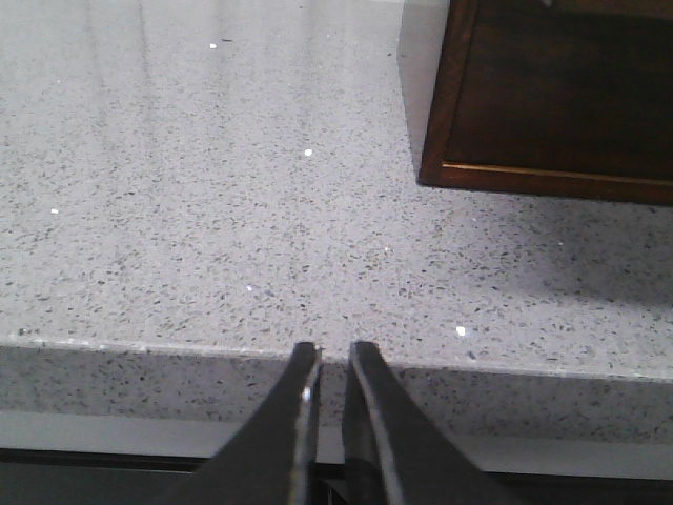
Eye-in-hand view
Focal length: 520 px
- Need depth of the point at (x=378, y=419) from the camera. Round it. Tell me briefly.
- Maybe 8 centimeters.
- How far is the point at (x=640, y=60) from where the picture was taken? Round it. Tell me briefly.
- Maybe 24 centimeters.
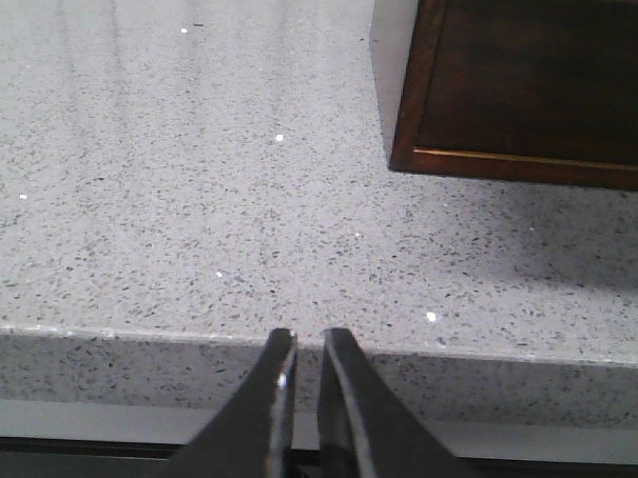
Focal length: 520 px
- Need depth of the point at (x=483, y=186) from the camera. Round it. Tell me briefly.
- Maybe 28 centimeters.
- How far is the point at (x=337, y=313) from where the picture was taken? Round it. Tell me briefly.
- Maybe 20 centimeters.
